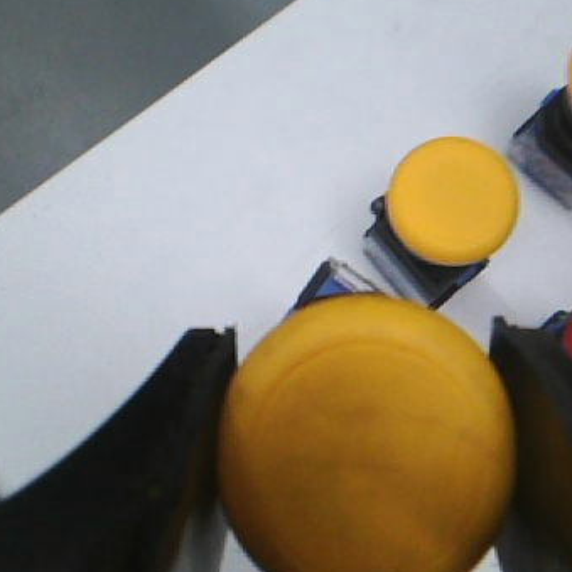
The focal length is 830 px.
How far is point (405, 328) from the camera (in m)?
0.106
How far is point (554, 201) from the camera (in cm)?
31.9
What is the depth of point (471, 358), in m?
0.107
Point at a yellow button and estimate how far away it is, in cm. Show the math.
Position in the image: (366, 432)
Opposite edges: (220, 453), (513, 453)
Apparent size = 513 - 220 = 293 px
Actual size ≈ 3.7 cm
Distance from the camera = focal length × actual size / apparent size = 830 × 3.7 / 293 = 10.5 cm
